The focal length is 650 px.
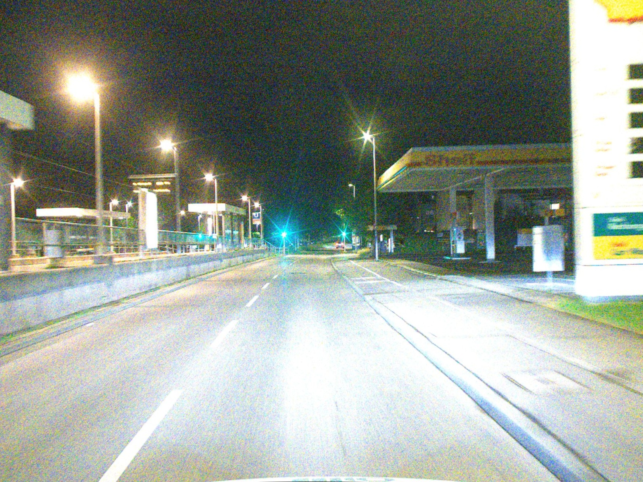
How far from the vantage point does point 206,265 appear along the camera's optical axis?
3087 cm

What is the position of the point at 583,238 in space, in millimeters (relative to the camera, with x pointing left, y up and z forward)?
(-4645, 47, 11599)

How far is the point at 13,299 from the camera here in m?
10.3

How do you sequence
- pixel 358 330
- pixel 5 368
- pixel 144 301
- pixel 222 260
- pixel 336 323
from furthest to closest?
pixel 222 260, pixel 144 301, pixel 336 323, pixel 358 330, pixel 5 368

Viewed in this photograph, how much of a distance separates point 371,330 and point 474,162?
73.6 ft

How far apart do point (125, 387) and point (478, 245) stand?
52318 mm

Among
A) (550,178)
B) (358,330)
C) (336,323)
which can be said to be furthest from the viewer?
(550,178)

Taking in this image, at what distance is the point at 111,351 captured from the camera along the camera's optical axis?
9.42 m

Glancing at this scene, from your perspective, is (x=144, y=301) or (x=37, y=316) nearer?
(x=37, y=316)

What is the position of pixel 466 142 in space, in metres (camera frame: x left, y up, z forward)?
(-7.13, 4.59, 31.95)

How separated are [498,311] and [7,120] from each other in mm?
9088

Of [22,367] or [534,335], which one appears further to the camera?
[534,335]

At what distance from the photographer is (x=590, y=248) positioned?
11.4 metres

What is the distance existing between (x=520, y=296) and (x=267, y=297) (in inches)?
285

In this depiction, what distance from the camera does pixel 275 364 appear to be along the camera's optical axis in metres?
8.20

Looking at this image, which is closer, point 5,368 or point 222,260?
point 5,368

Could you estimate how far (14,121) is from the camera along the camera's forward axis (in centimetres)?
1083

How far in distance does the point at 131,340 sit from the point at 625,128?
9080mm

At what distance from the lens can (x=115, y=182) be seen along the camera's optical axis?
75614mm

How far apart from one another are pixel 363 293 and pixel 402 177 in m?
18.9

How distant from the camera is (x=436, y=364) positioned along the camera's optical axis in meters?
8.01

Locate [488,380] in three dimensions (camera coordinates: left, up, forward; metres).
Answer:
(-1.66, -1.32, 6.47)

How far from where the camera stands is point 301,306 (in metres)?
15.8
